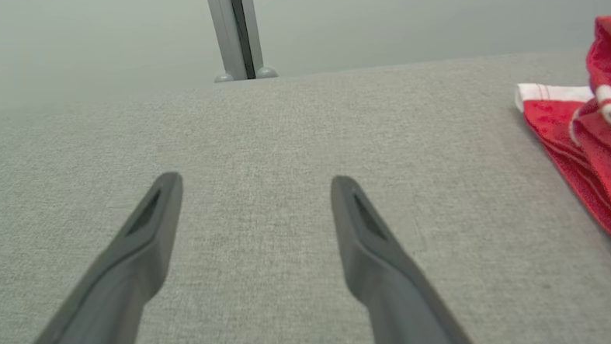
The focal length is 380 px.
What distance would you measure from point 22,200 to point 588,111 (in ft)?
1.15

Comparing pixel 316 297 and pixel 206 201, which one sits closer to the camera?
pixel 316 297

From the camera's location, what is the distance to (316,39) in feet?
2.08

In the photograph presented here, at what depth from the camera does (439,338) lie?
67 millimetres

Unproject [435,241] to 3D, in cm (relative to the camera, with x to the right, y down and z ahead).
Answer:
(6.1, 3.3, 18.8)

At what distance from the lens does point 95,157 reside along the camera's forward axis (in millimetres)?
276

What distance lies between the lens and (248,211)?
213mm

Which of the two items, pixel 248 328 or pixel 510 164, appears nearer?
pixel 248 328

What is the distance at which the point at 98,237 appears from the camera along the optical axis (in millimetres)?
207

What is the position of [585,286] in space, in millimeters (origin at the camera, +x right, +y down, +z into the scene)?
(114, 47, 167)

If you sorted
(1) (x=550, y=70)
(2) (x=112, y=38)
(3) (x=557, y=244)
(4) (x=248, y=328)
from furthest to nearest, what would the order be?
(2) (x=112, y=38) → (1) (x=550, y=70) → (3) (x=557, y=244) → (4) (x=248, y=328)

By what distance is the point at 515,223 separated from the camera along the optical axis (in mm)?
194

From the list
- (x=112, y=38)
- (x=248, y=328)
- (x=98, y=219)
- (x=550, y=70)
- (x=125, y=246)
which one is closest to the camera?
(x=125, y=246)

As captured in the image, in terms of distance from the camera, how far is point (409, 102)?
29.6 cm

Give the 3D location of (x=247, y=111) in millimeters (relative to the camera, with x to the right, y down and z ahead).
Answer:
(-48, -51, 313)

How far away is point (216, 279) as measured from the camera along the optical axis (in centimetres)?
17.9

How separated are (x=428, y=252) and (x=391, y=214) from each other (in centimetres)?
2.8

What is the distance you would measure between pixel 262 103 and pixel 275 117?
0.112ft

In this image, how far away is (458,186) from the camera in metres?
0.22

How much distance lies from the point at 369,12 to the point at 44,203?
1.754ft

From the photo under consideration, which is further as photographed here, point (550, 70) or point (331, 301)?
point (550, 70)

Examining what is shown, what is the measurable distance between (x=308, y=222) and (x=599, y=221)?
0.442ft

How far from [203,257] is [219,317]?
0.04 meters
